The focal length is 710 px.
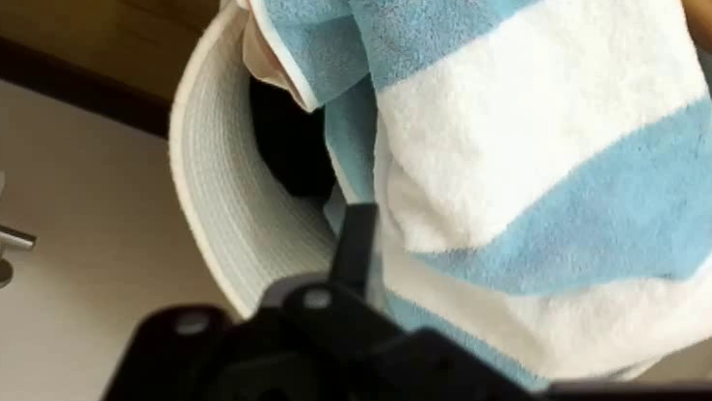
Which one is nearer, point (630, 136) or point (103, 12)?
point (630, 136)

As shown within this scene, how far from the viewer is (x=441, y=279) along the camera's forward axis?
477 mm

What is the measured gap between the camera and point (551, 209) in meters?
0.39

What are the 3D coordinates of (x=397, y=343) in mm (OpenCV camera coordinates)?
(6, 19, 97)

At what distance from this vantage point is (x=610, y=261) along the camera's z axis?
1.278 ft

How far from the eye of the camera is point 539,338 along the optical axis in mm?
453

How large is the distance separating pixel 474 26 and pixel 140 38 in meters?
1.06

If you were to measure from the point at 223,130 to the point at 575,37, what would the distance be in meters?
0.28

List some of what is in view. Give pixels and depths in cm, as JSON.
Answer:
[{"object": "bag", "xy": [219, 199], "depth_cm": 52.1}, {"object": "towel", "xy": [538, 84], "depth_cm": 35.9}]

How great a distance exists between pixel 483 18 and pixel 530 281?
0.491ft

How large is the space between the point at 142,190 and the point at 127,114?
0.20 metres

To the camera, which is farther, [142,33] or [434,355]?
[142,33]

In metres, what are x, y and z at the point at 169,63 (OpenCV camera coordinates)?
(-0.331, -0.248, 1.310)

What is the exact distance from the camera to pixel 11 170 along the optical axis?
106.2cm

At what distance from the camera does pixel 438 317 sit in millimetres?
513

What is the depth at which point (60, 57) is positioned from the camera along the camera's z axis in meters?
1.30

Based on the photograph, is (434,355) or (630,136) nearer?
(434,355)

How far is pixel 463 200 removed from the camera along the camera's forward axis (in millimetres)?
374
